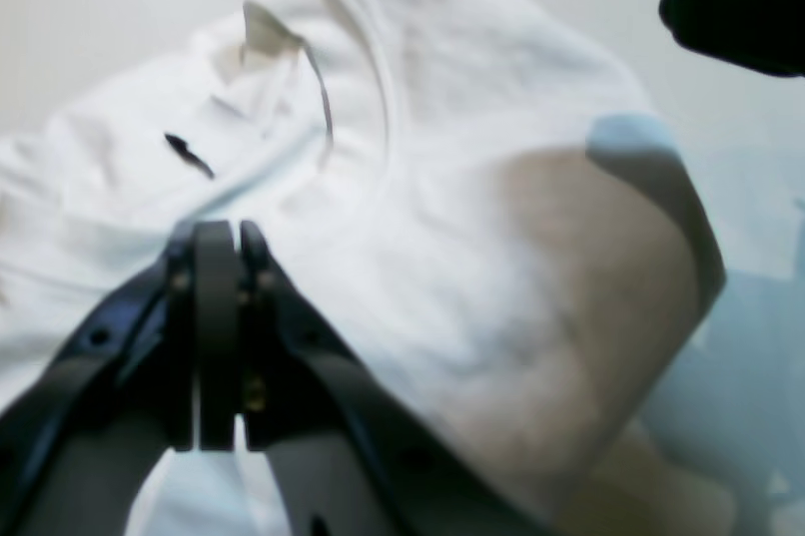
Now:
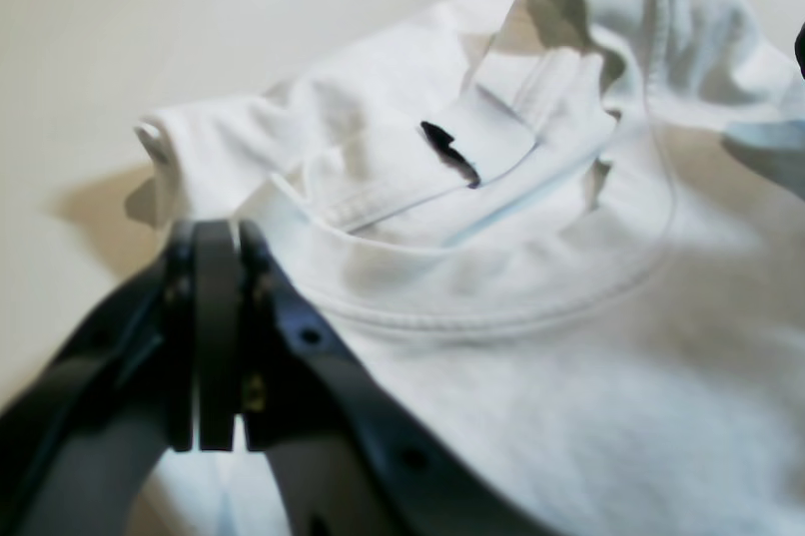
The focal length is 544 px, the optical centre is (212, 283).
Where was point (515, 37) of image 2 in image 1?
[252, 42]
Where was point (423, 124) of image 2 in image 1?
[166, 135]
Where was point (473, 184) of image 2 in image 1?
[210, 177]
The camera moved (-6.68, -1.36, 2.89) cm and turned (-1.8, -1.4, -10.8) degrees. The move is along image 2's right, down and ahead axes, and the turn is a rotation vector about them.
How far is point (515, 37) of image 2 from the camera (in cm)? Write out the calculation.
Match in image 1: (252, 42)
Lens distortion: small
Without the rotation = (252, 42) rotated by (1.8, 1.4, 10.8) degrees = (313, 34)
Disparity in x = 313 - 515 = -202 px
Pixels from centre = 313 - 212 = 101 px
Depth = (focal length * move right - pixels from centre * move ahead) / disparity = (544 * (-6.68) - 101 * 2.89) / (-202) = (-3633.92 - 291.89) / (-202) = -3925.81 / (-202) = 19.4 cm
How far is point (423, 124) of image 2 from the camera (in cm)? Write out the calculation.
Match in image 1: (166, 135)
Lens distortion: small
Without the rotation = (166, 135) rotated by (1.8, 1.4, 10.8) degrees = (209, 112)
Disparity in x = 209 - 423 = -214 px
Pixels from centre = 209 - 212 = -3 px
Depth = (focal length * move right - pixels from centre * move ahead) / disparity = (544 * (-6.68) - (-3) * 2.89) / (-214) = (-3633.92 - (-8.67)) / (-214) = -3625.25 / (-214) = 16.9 cm
